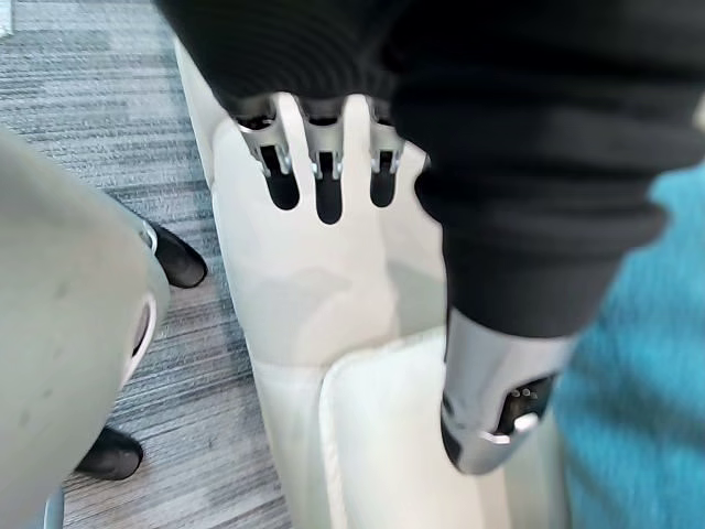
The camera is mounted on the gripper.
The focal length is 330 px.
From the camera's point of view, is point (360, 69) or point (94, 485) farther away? Point (94, 485), I'd say.
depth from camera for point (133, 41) It's about 549 millimetres away.
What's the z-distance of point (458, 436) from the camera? Its depth is about 83 millimetres.
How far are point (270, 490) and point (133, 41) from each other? I get 803 millimetres.
